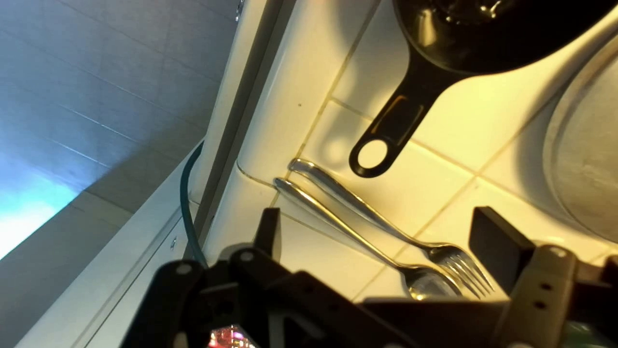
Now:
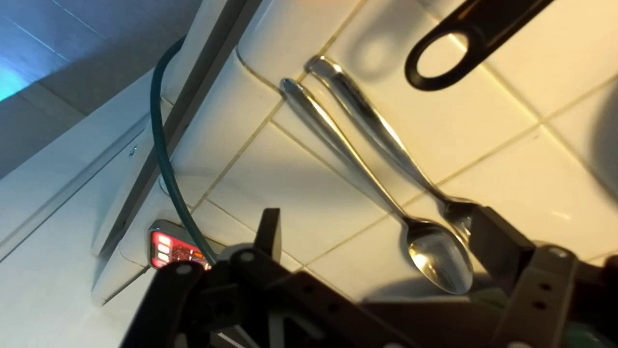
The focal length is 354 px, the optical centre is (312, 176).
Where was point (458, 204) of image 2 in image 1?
[437, 248]
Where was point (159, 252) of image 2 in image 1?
hidden
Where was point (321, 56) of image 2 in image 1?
[298, 158]
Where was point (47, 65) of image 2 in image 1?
[91, 174]
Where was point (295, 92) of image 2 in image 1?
[285, 186]
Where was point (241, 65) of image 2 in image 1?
[242, 174]
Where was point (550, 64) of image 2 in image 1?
[463, 135]
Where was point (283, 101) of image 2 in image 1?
[278, 194]
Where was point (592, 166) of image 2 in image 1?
[530, 200]
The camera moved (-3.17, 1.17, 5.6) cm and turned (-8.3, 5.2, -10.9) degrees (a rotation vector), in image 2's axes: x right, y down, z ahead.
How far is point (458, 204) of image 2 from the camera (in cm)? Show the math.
Match in image 1: (437, 248)
Lens distortion: small
Corrected for the turn = (437, 248) rotated by (8.3, -5.2, 10.9) degrees = (389, 213)
Shift in x = 389 - 458 = -69 px
Pixels from centre = 389 - 312 = 77 px
Depth = (focal length * move right - pixels from centre * move ahead) / shift = (354 * (-3.17) - 77 * 5.6) / (-69) = (-1122.18 - 431.2) / (-69) = -1553.38 / (-69) = 22.5 cm
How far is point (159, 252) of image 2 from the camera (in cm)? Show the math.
Match in image 1: hidden, so can't triangulate
Estimated depth ≈ 35.7 cm
